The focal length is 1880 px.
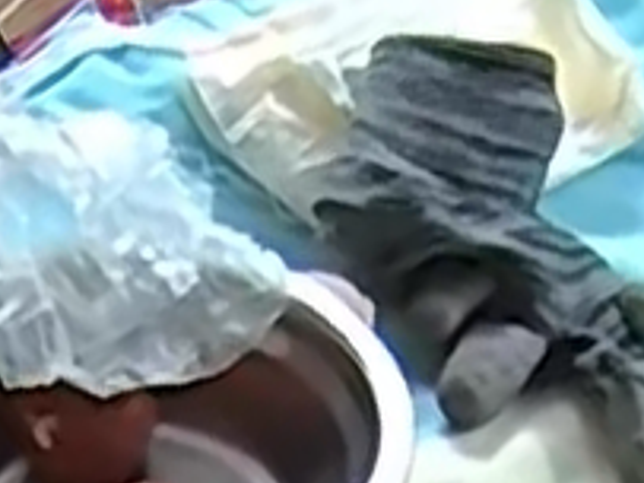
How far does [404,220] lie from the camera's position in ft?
1.870

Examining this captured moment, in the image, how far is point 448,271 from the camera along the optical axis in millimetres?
567

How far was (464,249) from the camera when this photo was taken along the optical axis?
1.858ft

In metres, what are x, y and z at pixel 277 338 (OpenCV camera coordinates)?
(-0.012, 0.026, 0.512)

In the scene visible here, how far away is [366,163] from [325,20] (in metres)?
0.084

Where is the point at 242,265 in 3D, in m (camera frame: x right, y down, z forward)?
(-0.022, 0.006, 0.511)

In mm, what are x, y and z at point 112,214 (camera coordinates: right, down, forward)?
(-58, -7, 515)

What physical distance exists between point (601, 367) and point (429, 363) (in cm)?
4.9

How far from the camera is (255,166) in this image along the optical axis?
1.991 feet

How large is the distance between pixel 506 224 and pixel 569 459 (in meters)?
0.082

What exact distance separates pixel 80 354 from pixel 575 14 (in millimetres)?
255

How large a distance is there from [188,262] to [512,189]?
137 millimetres

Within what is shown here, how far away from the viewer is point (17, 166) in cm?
49.1

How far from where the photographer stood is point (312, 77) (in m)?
0.610

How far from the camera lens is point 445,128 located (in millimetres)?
606

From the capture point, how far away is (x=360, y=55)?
622mm

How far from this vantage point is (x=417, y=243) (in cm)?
56.9

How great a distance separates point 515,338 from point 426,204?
0.166 ft
